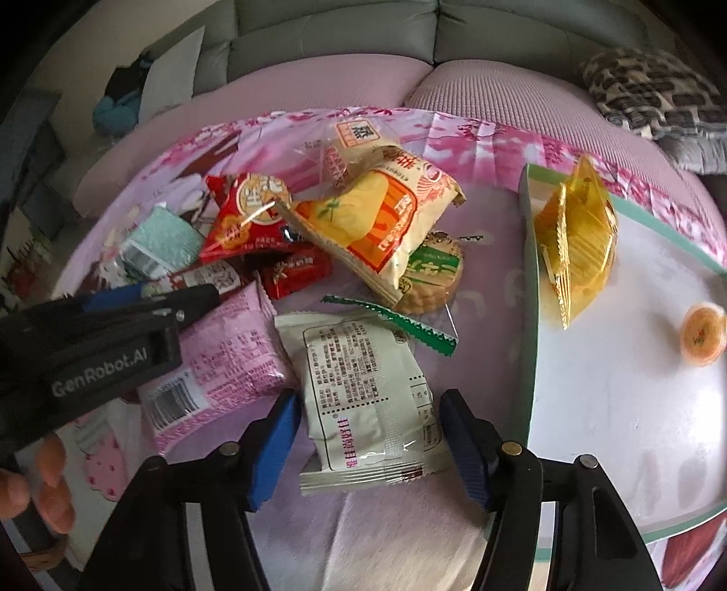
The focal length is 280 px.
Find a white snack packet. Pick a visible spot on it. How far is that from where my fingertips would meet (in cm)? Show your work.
Where the fingertips would meet: at (371, 397), depth ~ 12.9 cm
White snack packet: at (363, 404), depth ~ 10.1 cm
Ahead = object depth - fingertip depth = 10.1 - 12.9 = -2.8 cm
Right of the fingertips ~ -0.3 cm
Down from the fingertips ~ -0.5 cm
Straight-line distance = sqrt(ahead**2 + right**2 + down**2) = sqrt((-2.8)**2 + (-0.3)**2 + (-0.5)**2) = 2.9 cm
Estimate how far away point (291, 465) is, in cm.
11.7
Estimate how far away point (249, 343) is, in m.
0.116
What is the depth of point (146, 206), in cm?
23.0
